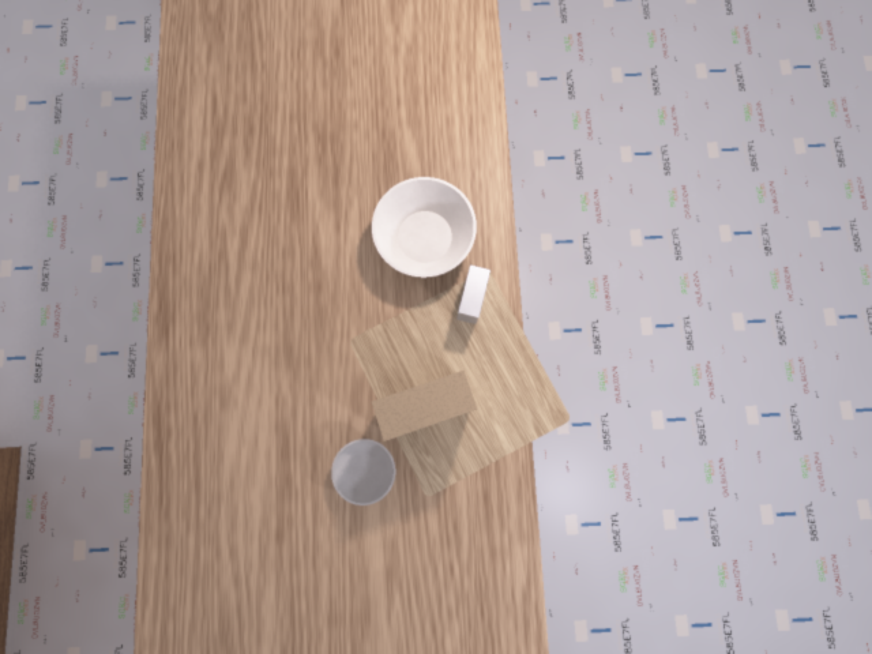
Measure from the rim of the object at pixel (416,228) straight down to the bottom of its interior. Approx. 4.7 centimetres
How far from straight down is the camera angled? Approx. 9°
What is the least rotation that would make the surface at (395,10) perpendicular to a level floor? Approx. 90°
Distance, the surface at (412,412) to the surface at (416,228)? Approx. 31.3 centimetres
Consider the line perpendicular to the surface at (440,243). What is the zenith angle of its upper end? Approx. 1°
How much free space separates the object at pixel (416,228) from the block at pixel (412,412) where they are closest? Approx. 14.9 centimetres
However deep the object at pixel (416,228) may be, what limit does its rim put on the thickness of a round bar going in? Approx. 15.0 centimetres
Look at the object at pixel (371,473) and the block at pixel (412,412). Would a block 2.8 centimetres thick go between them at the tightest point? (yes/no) No
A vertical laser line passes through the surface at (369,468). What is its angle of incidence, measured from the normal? Approx. 0°
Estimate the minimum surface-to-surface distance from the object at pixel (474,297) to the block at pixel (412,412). Approx. 8.3 centimetres
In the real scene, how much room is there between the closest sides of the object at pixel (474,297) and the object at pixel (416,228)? Approx. 1.4 centimetres
